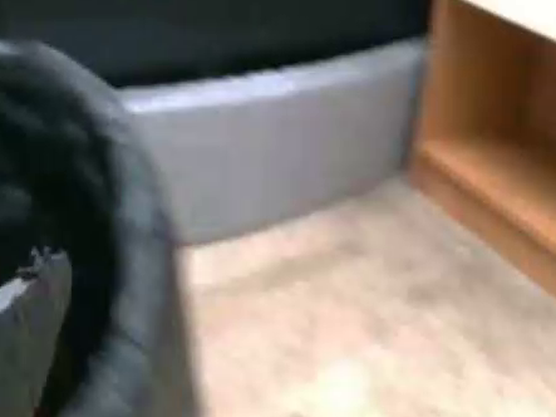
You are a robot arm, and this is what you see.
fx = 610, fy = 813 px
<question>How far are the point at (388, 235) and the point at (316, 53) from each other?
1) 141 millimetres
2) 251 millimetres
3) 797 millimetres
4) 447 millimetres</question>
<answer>2) 251 millimetres</answer>
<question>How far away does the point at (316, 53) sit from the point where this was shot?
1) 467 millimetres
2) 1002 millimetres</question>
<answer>2) 1002 millimetres</answer>
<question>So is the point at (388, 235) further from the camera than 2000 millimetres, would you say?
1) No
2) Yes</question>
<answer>1) No</answer>
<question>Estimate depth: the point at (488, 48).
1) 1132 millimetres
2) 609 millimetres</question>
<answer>1) 1132 millimetres</answer>
